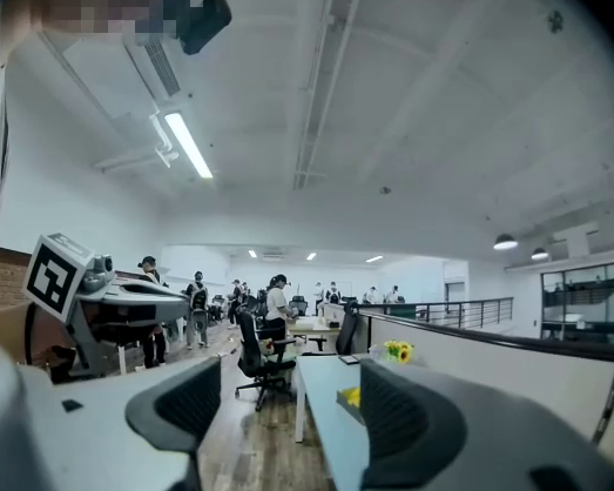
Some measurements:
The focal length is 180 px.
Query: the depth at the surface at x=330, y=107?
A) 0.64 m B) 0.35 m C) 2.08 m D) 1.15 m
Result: C
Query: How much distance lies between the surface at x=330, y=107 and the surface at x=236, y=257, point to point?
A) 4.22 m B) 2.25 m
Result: A
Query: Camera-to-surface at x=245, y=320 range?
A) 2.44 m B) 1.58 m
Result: B
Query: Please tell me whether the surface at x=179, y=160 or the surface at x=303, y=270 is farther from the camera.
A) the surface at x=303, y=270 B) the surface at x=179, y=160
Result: A
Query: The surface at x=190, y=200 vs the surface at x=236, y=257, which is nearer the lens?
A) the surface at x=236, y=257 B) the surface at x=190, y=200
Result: B
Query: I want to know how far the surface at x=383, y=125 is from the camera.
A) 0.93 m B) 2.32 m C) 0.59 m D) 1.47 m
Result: B
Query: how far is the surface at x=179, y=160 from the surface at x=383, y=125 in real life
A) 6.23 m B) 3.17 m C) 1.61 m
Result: B
